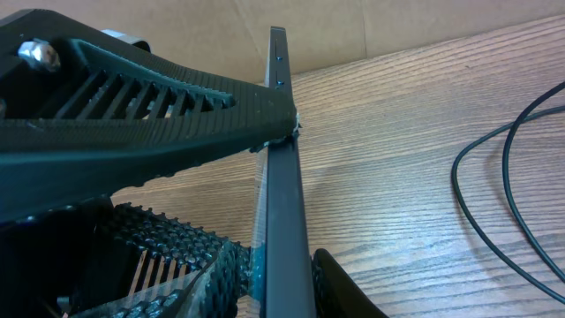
Which one is less deep in the scene, point (218, 87) or point (504, 286)? Answer: point (218, 87)
Now determine: point (76, 79) or point (369, 160), which is farther from the camera? Answer: point (369, 160)
How much is the distance from point (504, 286) to point (76, 79)? Answer: 33.1 cm
Report the depth value at point (234, 252). Answer: 8.8 cm
